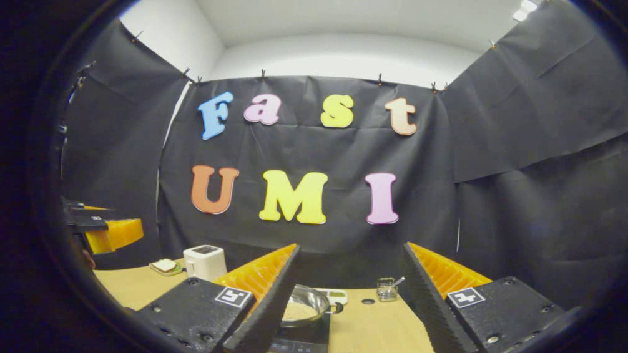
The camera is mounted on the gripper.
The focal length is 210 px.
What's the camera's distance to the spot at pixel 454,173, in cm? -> Looks like 93.8 cm.
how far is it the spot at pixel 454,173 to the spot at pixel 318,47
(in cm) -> Straight line: 234.0 cm.
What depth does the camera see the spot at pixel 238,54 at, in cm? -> That's 231.9 cm.
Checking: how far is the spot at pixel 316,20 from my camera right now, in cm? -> 205.1 cm from the camera.
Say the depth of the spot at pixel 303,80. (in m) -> It's roughly 1.328 m from the lens.
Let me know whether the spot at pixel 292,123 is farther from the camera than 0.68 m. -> Yes.
